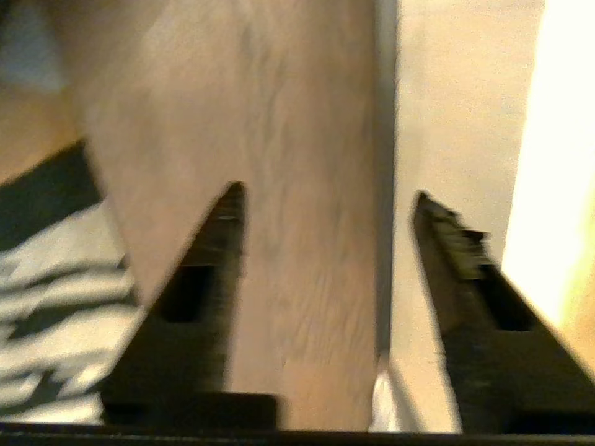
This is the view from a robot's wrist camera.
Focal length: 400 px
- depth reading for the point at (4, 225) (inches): 21.8
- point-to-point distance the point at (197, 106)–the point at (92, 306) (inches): 14.3
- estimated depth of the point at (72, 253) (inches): 23.6
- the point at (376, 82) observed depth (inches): 22.3
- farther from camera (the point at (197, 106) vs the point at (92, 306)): point at (92, 306)
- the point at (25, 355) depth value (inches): 24.7
